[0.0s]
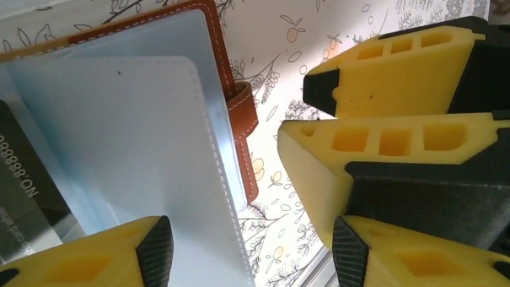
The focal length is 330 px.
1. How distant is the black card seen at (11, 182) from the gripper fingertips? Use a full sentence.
The black card seen at (11, 182) is located 0.069 metres from the end effector's fingertips.
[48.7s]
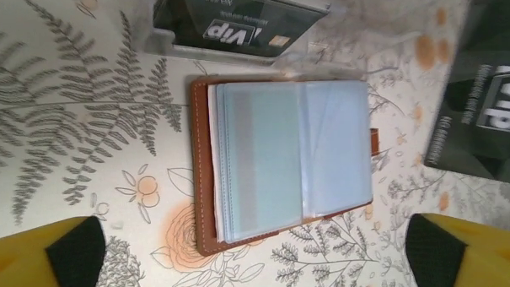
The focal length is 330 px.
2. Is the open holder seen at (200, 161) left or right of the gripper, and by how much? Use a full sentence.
Compared with the fingertips, the open holder seen at (200, 161) sits off to the side by 0.030 metres left.
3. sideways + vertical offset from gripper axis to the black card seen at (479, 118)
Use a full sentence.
Lining the jaws up with the black card seen at (479, 118) requires a translation of 0.105 metres right and 0.003 metres up.
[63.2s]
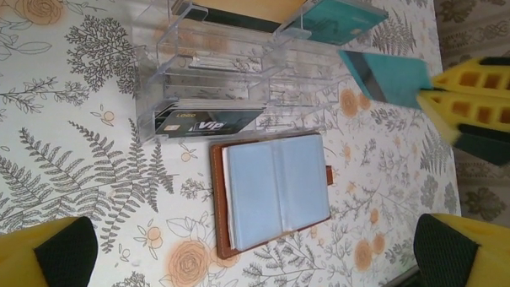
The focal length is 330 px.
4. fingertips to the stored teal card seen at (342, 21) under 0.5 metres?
yes
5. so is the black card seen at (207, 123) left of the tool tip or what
yes
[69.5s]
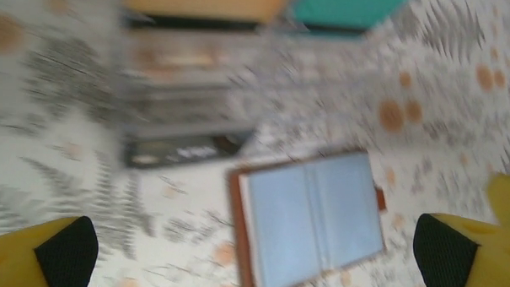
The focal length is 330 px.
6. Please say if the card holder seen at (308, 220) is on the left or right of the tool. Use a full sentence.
In the photo, the card holder seen at (308, 220) is found to the right of the gripper.
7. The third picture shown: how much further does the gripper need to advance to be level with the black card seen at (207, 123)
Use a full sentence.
For the fingertips to be even with the black card seen at (207, 123), the arm must advance 0.166 metres.
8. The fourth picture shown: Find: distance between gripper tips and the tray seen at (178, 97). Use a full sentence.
Measured from the fingertips, the tray seen at (178, 97) is 0.181 metres away.
